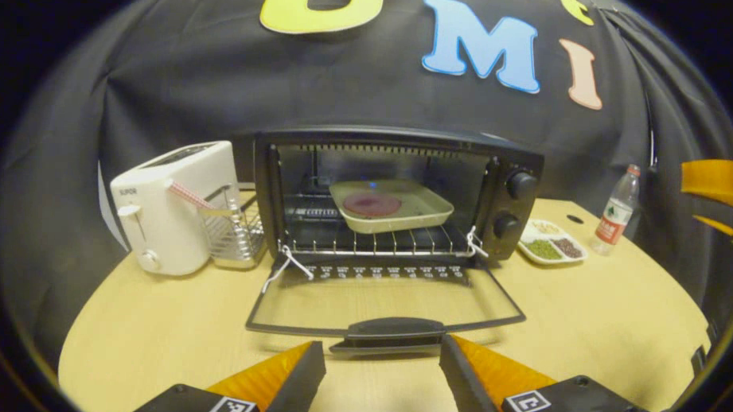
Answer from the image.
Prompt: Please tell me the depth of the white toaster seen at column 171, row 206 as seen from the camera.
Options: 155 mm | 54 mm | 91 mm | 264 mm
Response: 264 mm

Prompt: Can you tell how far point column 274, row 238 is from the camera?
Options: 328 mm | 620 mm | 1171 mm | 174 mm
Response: 328 mm

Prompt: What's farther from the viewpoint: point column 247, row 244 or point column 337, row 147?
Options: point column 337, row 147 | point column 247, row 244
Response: point column 247, row 244

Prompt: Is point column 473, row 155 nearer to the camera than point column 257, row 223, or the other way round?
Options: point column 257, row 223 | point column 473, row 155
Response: point column 473, row 155

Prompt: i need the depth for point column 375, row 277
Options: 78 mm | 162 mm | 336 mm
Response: 336 mm

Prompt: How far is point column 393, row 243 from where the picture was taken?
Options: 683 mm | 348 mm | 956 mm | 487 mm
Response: 348 mm

